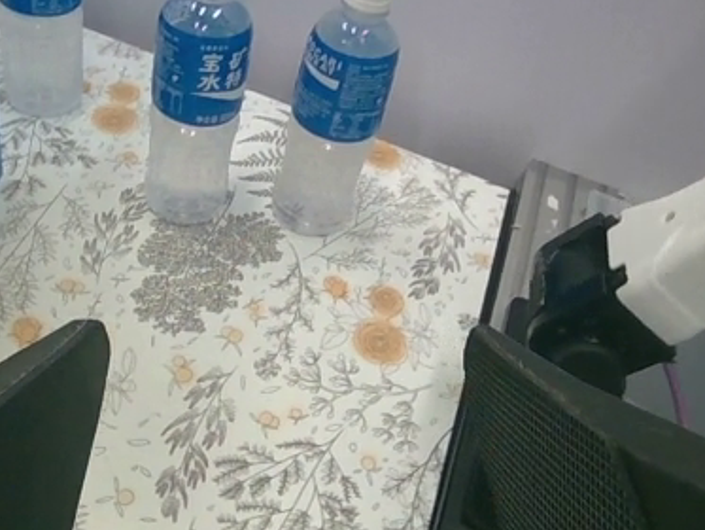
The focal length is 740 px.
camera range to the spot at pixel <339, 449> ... 18.4 in
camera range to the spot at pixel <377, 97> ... 19.9 in
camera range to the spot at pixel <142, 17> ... 28.5 in
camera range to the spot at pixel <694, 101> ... 25.6 in
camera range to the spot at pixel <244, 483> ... 17.1 in
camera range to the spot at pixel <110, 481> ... 16.3 in
